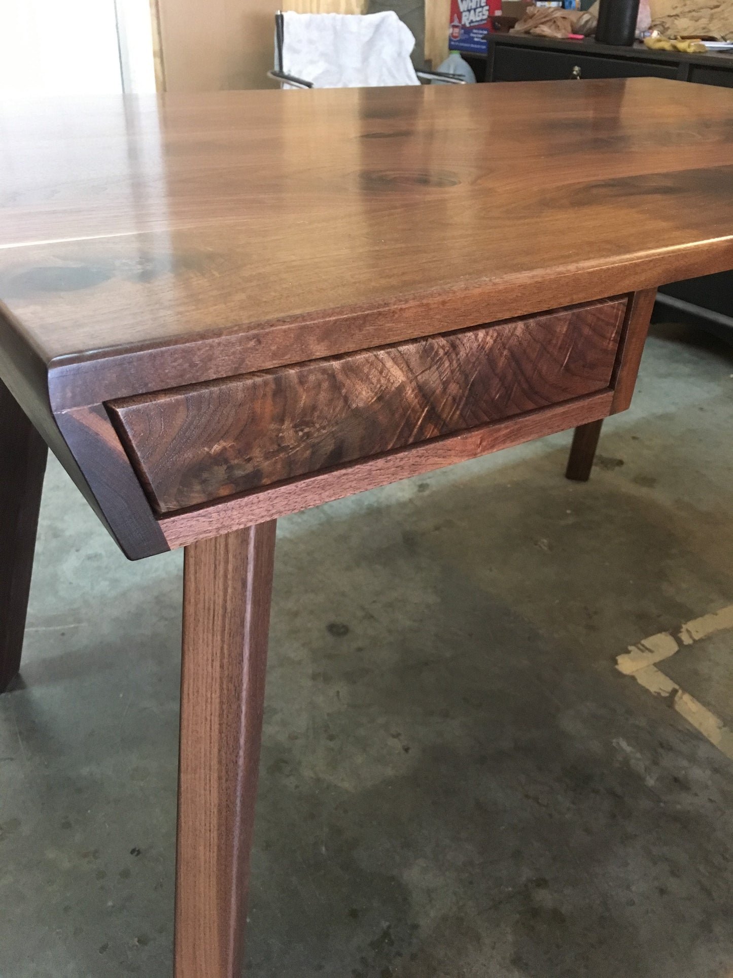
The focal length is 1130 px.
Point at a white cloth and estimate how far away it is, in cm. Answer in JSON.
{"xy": [348, 49], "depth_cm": 338.5}
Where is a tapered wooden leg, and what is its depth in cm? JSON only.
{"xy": [583, 451], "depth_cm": 238.0}
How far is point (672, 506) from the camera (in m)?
2.36
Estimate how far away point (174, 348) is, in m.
1.27
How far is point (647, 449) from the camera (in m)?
2.54
